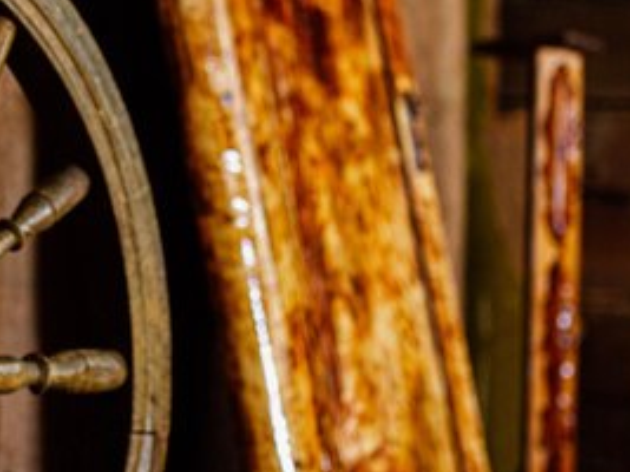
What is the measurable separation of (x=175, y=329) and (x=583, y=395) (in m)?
1.03

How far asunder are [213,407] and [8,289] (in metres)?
0.36

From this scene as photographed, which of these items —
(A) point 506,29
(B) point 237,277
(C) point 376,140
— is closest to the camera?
(B) point 237,277

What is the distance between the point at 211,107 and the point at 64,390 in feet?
1.57

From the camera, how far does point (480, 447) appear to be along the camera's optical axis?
2.15 metres

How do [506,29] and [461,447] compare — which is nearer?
[461,447]

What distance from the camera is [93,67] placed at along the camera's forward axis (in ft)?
4.57

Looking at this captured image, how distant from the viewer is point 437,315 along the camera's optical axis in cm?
215

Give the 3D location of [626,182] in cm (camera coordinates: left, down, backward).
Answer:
(-52, -9, -282)

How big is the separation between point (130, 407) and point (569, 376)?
1.08 m

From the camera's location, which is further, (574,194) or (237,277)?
(574,194)

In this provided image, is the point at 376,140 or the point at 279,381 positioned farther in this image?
the point at 376,140

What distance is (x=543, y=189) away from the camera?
233 cm

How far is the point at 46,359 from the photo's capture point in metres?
1.32

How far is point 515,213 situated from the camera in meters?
2.95

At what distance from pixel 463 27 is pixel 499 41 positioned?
0.53 meters

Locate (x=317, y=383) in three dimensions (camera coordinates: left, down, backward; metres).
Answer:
(0.00, 0.16, -1.82)

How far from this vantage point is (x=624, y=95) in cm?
281

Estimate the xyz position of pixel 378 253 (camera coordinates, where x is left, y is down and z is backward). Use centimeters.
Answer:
(-8, 2, -202)

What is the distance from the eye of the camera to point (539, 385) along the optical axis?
234cm

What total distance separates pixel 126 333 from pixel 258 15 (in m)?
0.53

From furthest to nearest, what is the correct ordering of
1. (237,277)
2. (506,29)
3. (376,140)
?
(506,29)
(376,140)
(237,277)

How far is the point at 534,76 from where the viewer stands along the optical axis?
228 centimetres
